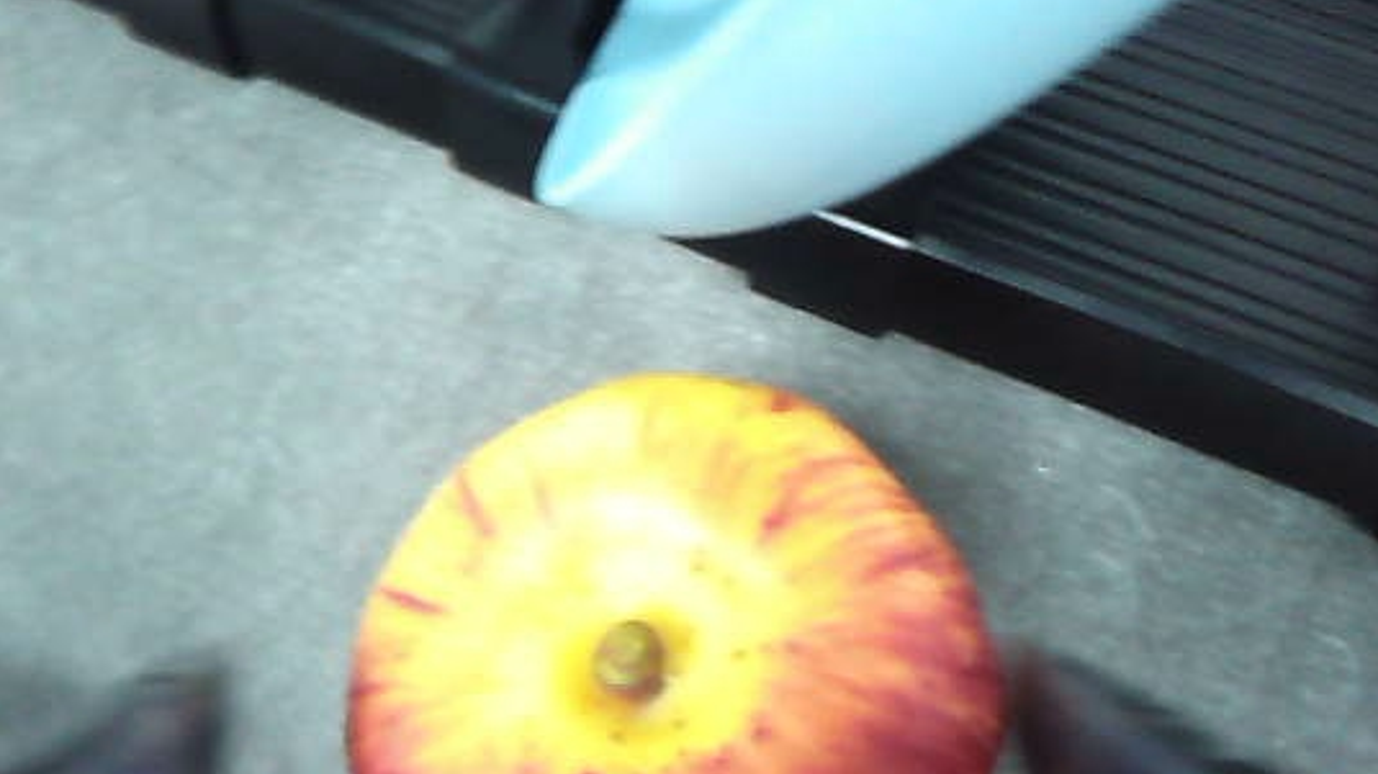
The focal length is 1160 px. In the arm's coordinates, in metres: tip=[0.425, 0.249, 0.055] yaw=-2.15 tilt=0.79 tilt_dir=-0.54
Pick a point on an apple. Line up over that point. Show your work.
Apple: at (672, 695)
Spot straight below the gripper: (626, 667)
Error right in the image ~ 0.005 m
Error up in the image ~ -0.008 m
Image right, in the arm's axes = (cos(yaw), sin(yaw)) = (cos(-2.15), sin(-2.15)) = (-0.547, -0.837)
Image up, in the arm's axes = (-sin(yaw), cos(yaw)) = (0.837, -0.547)
Move = error right * image right + error up * image up = 0.005 * (-0.547, -0.837) + (-0.008) * (0.837, -0.547) = (-0.009, 0.000) m
Goal = tip + move = (0.425, 0.249) + (-0.009, 0.000) = (0.416, 0.249) m
Length of the move = sqrt((-0.009)**2 + 0.000**2) = 0.009 m
Lined up before moving (within 0.02 m)? 0.009 < 0.02, so yes
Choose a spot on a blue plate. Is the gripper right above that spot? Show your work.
Blue plate: at (916, 14)
Spot straight below the gripper: (626, 667)
Error right in the image ~ 0.021 m
Error up in the image ~ 0.025 m
Image right, in the arm's axes = (cos(yaw), sin(yaw)) = (cos(-2.15), sin(-2.15)) = (-0.547, -0.837)
Image up, in the arm's axes = (-sin(yaw), cos(yaw)) = (0.837, -0.547)
Move = error right * image right + error up * image up = 0.021 * (-0.547, -0.837) + 0.025 * (0.837, -0.547) = (0.009, -0.031) m
Goal = tip + move = (0.425, 0.249) + (0.009, -0.031) = (0.434, 0.218) m
Length of the move = sqrt(0.009**2 + (-0.031)**2) = 0.032 m
Lined up (within 0.02 m)? 0.032 >= 0.02, so no
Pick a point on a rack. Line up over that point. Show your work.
Rack: at (1173, 243)
Spot straight below the gripper: (626, 667)
Error right in the image ~ 0.085 m
Error up in the image ~ 0.073 m
Image right, in the arm's axes = (cos(yaw), sin(yaw)) = (cos(-2.15), sin(-2.15)) = (-0.547, -0.837)
Image up, in the arm's axes = (-sin(yaw), cos(yaw)) = (0.837, -0.547)
Move = error right * image right + error up * image up = 0.085 * (-0.547, -0.837) + 0.073 * (0.837, -0.547) = (0.015, -0.111) m
Goal = tip + move = (0.425, 0.249) + (0.015, -0.111) = (0.440, 0.138) m
Length of the move = sqrt(0.015**2 + (-0.111)**2) = 0.112 m
Lined up before moving (within 0.02 m)? 0.112 >= 0.02, so no
